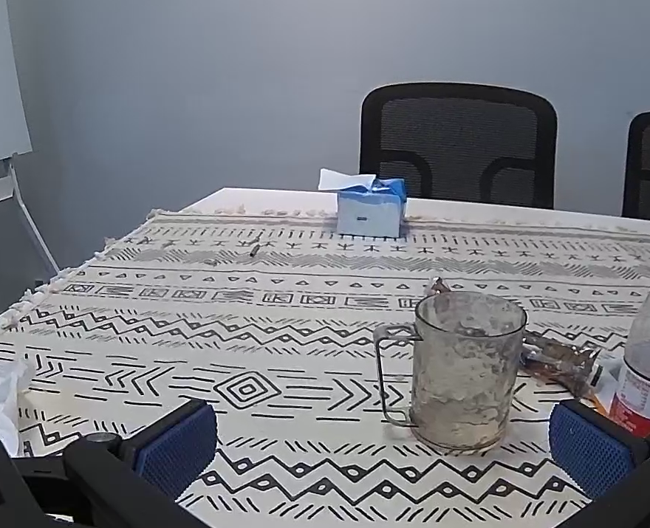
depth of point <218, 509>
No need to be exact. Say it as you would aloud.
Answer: twenty-eight centimetres
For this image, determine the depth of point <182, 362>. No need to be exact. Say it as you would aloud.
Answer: forty-four centimetres
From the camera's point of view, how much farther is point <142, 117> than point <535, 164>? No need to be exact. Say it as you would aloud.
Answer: eighty-five centimetres
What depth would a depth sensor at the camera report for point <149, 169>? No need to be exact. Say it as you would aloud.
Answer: one hundred ninety-nine centimetres
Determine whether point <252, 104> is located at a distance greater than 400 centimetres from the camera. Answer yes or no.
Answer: no
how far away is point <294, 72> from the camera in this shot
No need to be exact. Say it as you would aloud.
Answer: one hundred seventy-eight centimetres
